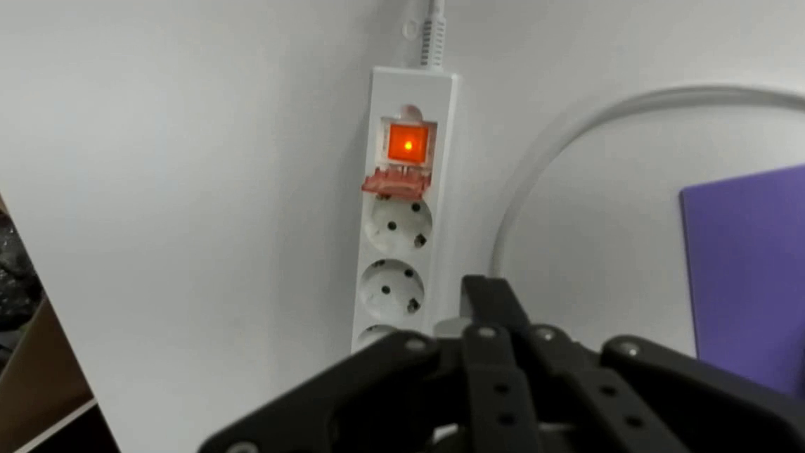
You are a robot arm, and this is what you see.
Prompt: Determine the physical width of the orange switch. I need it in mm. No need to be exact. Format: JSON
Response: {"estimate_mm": 21}

